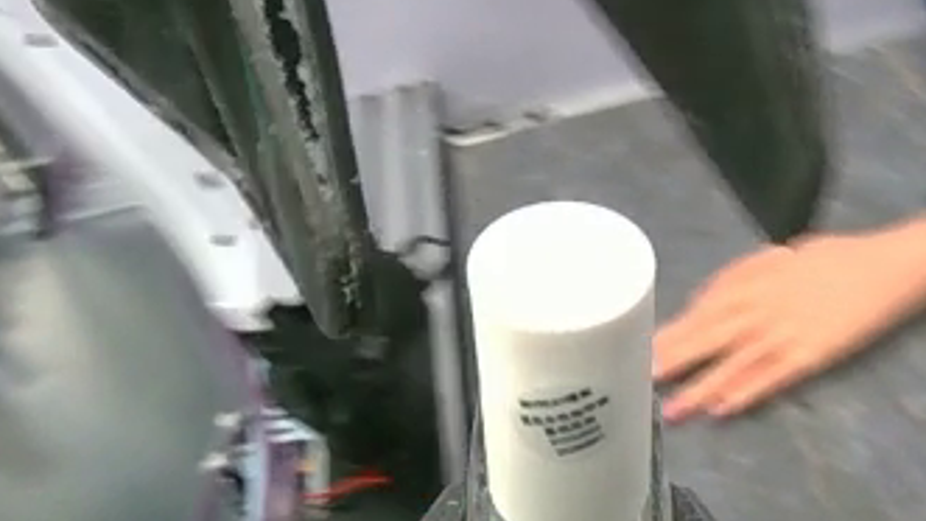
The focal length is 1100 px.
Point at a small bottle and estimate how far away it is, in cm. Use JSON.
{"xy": [569, 499], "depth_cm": 10.0}
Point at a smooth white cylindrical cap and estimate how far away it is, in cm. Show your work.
Position in the image: (560, 275)
Endpoints: (479, 373), (650, 373)
Span in the image = 650 - 479 = 171 px
Actual span ≈ 1.4 cm
Distance = focal length · actual span / span in the image = 1100 · 1.4 / 171 = 9.0 cm
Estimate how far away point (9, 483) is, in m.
0.673
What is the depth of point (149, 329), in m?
0.729
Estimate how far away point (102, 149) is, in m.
0.471
